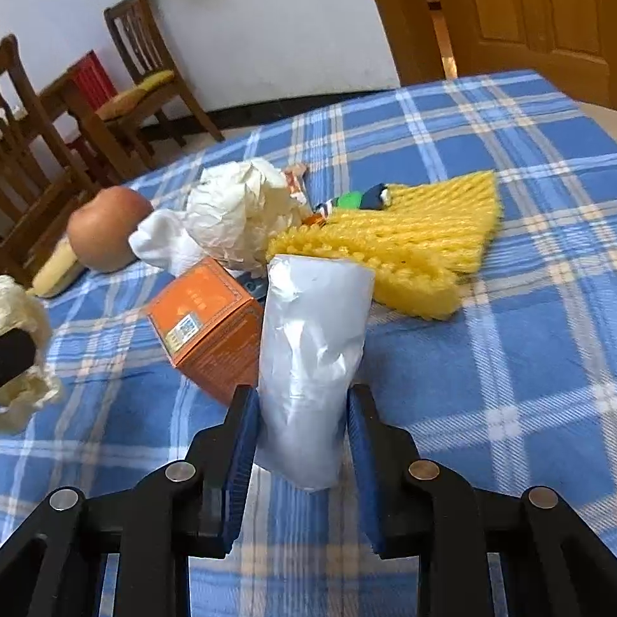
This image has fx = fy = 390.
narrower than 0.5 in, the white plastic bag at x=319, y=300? No
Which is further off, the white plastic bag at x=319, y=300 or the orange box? In terms of distance to the camera, between the white plastic bag at x=319, y=300 and the orange box the larger belongs to the orange box.
